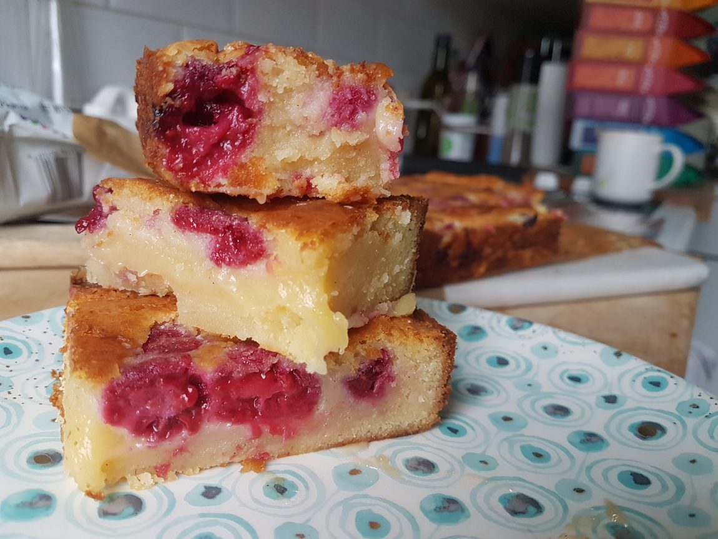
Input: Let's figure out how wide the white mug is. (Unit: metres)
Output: It's about 0.13 m across.
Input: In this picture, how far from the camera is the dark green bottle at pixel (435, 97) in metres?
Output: 1.48 m, roughly.
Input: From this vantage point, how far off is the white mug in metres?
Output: About 1.16 m.
